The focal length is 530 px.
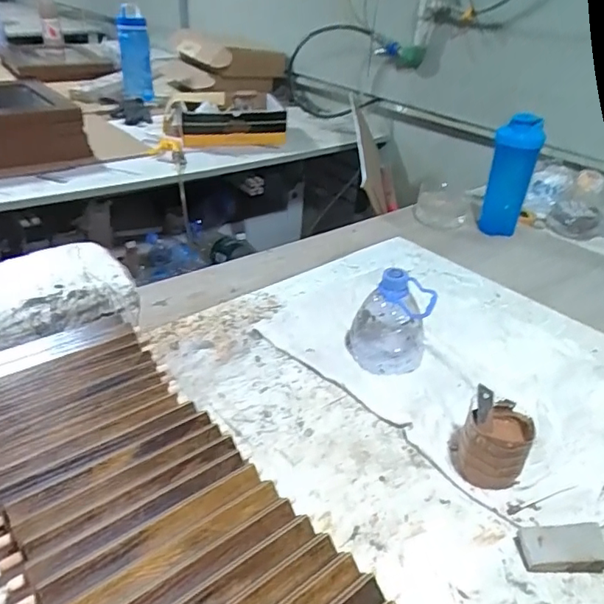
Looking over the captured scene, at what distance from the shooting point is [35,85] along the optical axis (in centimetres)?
189.4

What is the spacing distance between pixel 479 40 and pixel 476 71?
106 mm

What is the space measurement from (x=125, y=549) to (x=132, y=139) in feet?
5.70

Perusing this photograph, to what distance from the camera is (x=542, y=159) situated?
1.19 m

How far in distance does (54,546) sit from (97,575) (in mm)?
44

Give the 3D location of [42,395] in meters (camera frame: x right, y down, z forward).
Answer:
(-0.265, 0.096, 0.542)

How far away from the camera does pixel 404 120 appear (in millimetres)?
1518

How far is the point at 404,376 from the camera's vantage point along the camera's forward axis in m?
0.68

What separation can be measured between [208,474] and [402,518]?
0.623ft

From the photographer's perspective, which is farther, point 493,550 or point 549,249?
point 549,249

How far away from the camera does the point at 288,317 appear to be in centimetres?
78.6

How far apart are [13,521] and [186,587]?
15.0cm

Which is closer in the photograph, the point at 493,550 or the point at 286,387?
the point at 493,550

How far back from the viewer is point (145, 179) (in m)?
1.41

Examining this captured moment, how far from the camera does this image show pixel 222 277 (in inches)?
34.55

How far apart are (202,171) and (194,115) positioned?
217 mm

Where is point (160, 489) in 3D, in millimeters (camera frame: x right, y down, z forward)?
(-121, 160, 452)

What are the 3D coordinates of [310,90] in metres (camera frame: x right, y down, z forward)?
(0.026, -0.656, 1.646)

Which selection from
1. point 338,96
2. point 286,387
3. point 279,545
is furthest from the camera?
point 338,96

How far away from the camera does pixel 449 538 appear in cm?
49.2

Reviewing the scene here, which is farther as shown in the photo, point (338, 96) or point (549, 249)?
point (338, 96)

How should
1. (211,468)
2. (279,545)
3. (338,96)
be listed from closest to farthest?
(279,545) < (211,468) < (338,96)

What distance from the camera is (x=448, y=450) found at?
574 millimetres
